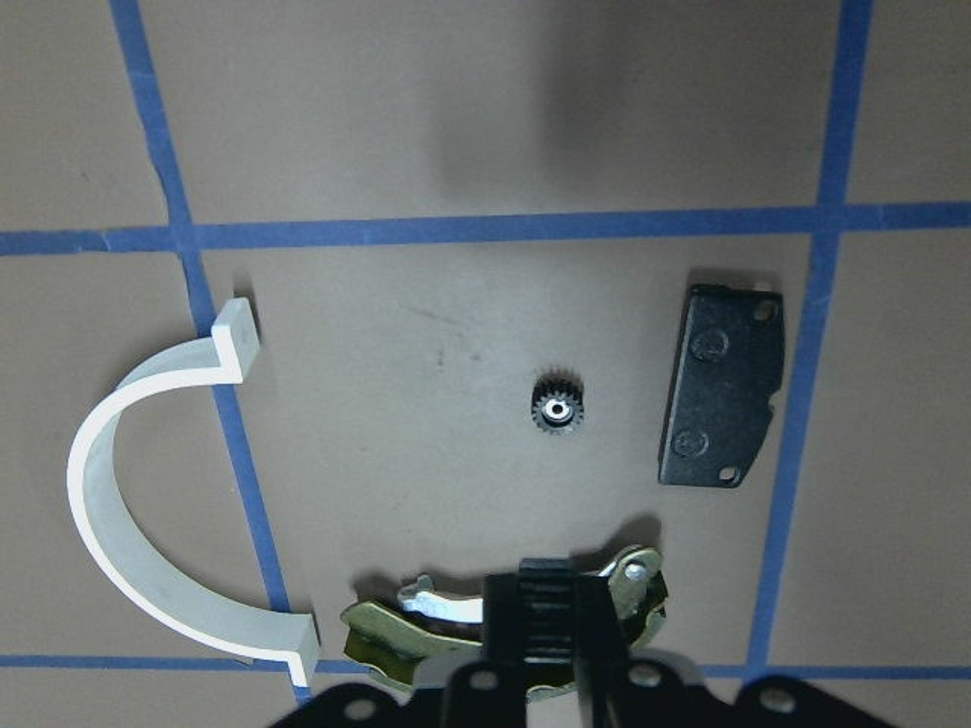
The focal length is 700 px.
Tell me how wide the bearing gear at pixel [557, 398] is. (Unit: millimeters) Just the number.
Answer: 21
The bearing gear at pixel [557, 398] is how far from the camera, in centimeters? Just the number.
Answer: 28.3
